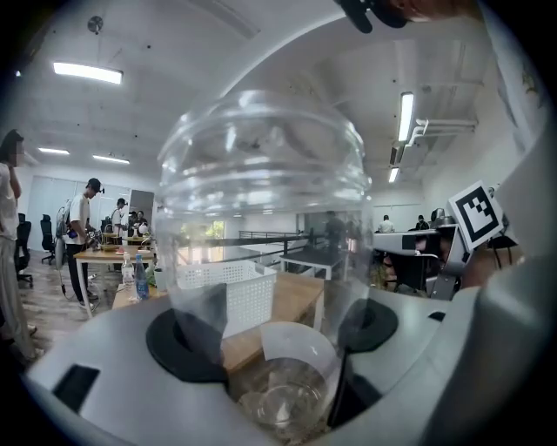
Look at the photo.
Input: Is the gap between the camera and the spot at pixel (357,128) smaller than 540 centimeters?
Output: Yes
